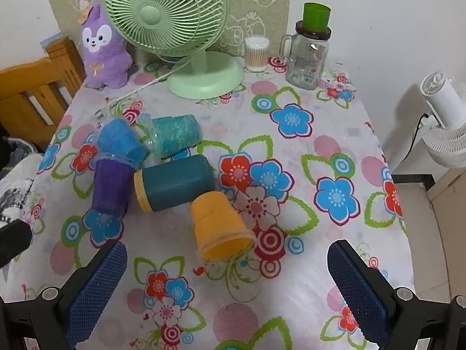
The physical width of the yellow cup comes out to 59 mm.
From one end to the other, the yellow cup is roughly 90 mm.
Of the yellow cup and the purple plush toy, the lower depth value goes to the yellow cup.
